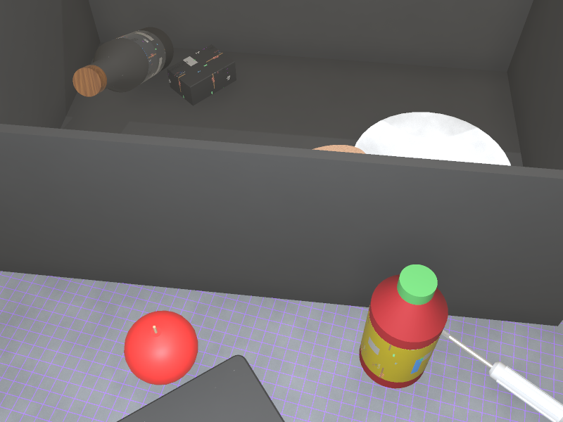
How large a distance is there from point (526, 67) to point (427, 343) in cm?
43.3

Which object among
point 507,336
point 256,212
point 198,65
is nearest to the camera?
point 256,212

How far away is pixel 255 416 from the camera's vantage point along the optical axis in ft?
1.816

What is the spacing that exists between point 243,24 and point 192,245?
393mm

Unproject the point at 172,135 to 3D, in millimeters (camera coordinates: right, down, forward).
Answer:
(-138, -96, 780)

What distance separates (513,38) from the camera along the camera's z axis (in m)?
0.812

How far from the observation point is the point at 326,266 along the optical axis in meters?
0.582

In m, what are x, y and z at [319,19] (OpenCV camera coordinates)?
(0.051, -0.257, 0.822)

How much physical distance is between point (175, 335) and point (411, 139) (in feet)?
1.282

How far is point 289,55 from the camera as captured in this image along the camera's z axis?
2.871 ft

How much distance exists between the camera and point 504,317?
61.9 centimetres

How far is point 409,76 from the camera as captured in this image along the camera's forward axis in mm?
850

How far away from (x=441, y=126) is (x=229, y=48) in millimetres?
321

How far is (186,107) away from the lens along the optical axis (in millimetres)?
812

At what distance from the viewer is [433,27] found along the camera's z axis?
813 millimetres

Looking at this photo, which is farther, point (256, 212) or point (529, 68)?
point (529, 68)

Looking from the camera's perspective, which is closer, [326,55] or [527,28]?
[527,28]
